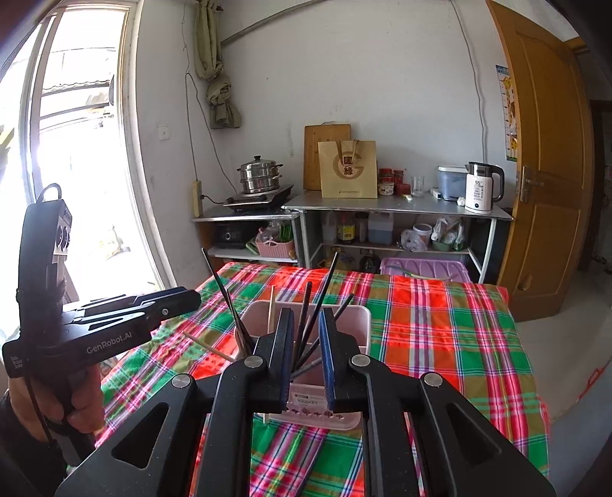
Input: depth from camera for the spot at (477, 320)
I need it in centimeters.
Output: about 36.5 cm
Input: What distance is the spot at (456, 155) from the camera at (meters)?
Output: about 1.148 m
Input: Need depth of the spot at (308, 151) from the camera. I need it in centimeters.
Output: about 143.3 cm
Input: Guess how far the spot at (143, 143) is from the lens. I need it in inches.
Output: about 38.1 in
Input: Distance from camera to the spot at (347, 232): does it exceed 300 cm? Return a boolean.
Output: false
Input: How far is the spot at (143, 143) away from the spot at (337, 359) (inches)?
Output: about 56.5 in
